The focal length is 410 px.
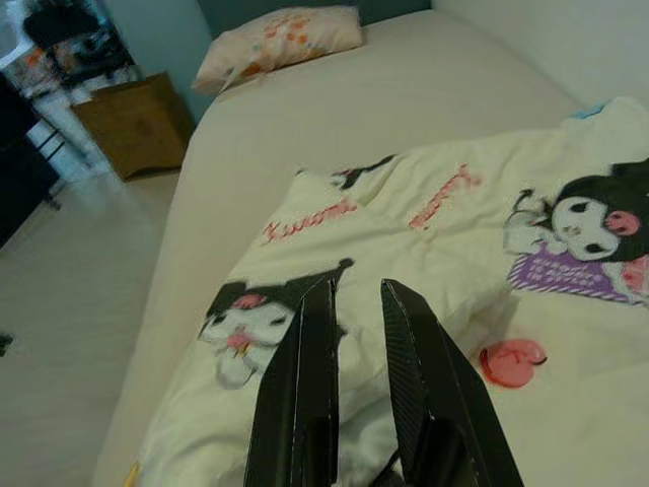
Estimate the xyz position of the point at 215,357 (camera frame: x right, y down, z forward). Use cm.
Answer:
(-11.8, 11.4, 41.5)

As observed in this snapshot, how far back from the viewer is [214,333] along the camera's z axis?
45.7cm

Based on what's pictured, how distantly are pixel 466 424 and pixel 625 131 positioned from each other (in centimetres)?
73.2

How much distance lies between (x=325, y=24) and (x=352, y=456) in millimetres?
1445

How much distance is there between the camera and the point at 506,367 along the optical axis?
463 millimetres

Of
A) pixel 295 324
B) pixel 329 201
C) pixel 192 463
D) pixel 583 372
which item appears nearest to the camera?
pixel 295 324

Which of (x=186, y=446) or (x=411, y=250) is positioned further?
(x=411, y=250)

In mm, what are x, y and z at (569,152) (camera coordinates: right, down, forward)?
(370, -145, 647)

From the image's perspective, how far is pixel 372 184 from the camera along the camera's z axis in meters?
0.702

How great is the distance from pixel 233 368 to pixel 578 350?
14.40 inches

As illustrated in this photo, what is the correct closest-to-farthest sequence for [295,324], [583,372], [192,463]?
[295,324], [192,463], [583,372]

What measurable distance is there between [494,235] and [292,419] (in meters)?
0.581

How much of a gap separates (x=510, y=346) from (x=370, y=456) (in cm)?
20.4

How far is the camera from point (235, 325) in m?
0.463

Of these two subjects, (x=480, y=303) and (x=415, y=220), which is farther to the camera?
(x=415, y=220)

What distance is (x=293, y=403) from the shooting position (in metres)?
0.071

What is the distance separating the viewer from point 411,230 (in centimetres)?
59.1

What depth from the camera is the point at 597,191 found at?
0.580 metres

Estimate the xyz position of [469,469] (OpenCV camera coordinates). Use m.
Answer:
(0.021, 0.035, 0.064)

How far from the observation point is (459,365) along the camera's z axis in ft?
0.261

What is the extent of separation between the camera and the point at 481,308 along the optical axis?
46.5 centimetres

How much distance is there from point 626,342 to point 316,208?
0.417 meters

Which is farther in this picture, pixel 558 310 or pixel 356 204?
pixel 356 204
